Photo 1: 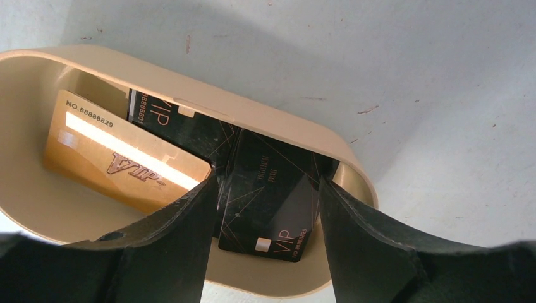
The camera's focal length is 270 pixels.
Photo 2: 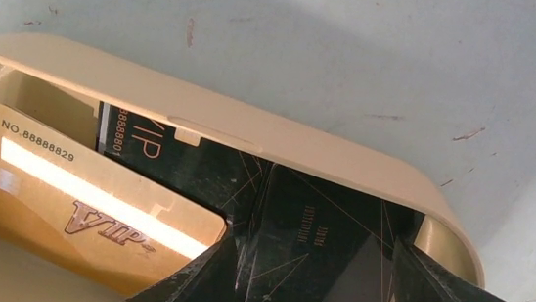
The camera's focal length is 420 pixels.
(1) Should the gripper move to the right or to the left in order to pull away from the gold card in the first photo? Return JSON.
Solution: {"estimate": "right"}
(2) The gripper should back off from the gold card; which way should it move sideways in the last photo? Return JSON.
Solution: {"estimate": "right"}
